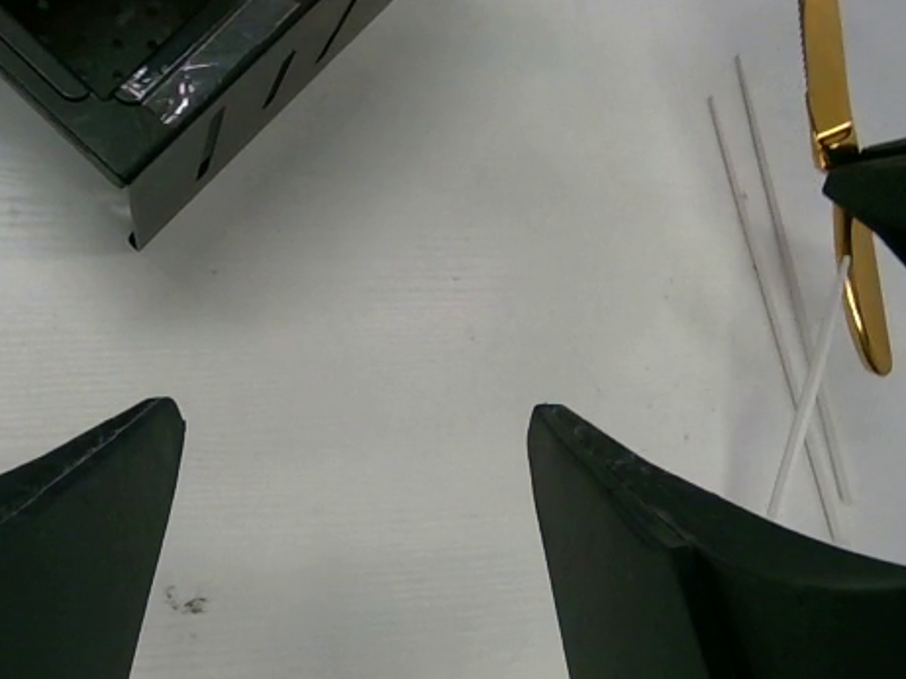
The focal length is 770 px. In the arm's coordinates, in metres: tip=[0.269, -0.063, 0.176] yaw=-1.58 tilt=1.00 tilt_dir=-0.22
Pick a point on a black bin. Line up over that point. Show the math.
Black bin: at (155, 63)
Where the gripper would land: (245, 404)
Error right in the picture ≈ -0.039 m
Error up in the picture ≈ 0.079 m
Picture right, in the arm's axes = (cos(yaw), sin(yaw)) = (cos(-1.58), sin(-1.58)) = (-0.009, -1.000)
Picture up, in the arm's axes = (-sin(yaw), cos(yaw)) = (1.000, -0.009)
Move = error right × picture right + error up × picture up = -0.039 × (-0.009, -1.000) + 0.079 × (1.000, -0.009) = (0.079, 0.038) m
Target = tip + move = (0.269, -0.063) + (0.079, 0.038) = (0.348, -0.025) m
Length of the move = √(0.079² + 0.038²) = 0.088 m
Lined up to begin with (within 0.02 m)? 0.088 ≥ 0.02, so no
